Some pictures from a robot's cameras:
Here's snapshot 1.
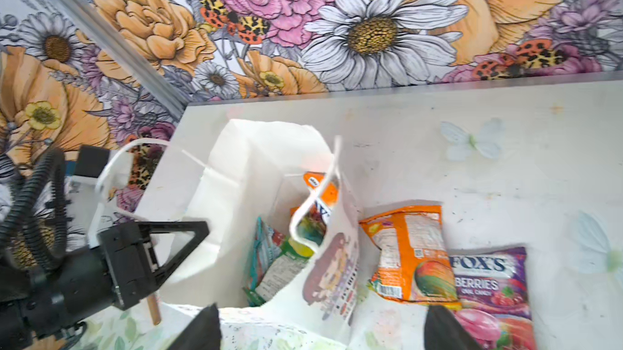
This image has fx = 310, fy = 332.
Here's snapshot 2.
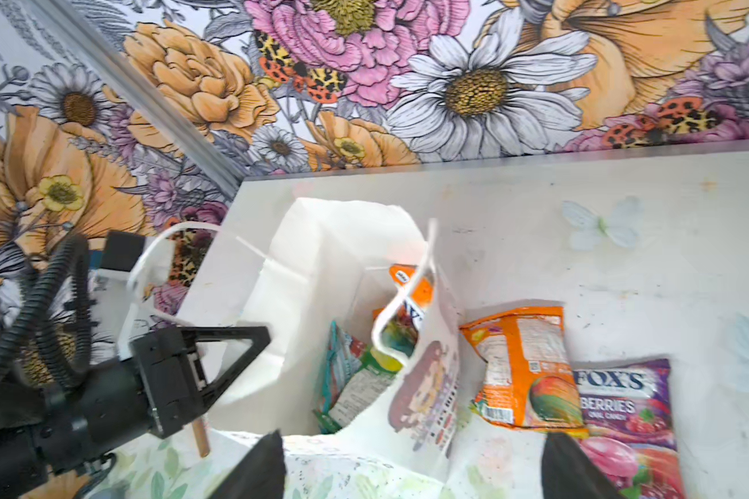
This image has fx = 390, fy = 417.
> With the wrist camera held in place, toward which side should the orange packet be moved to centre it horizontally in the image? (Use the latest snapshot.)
left
